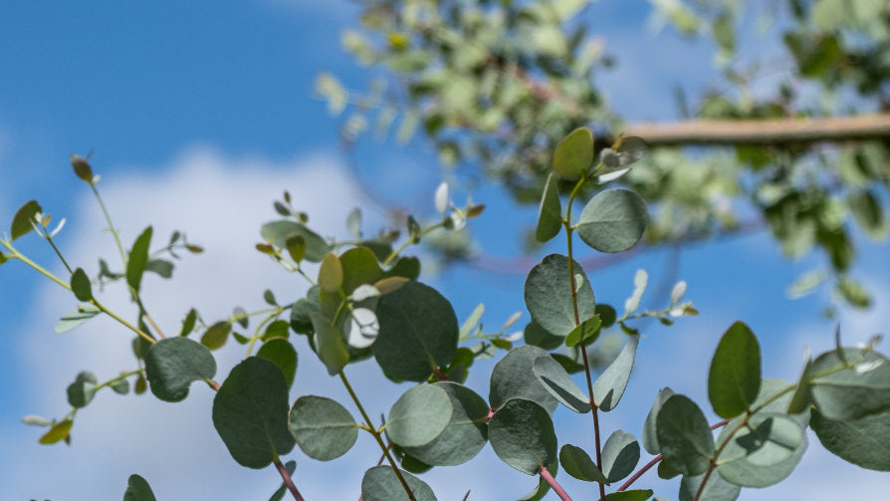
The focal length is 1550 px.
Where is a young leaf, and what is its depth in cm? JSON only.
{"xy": [253, 413], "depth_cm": 61.7}
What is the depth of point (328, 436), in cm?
60.7
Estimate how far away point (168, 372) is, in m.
0.655
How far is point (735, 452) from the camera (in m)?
0.559
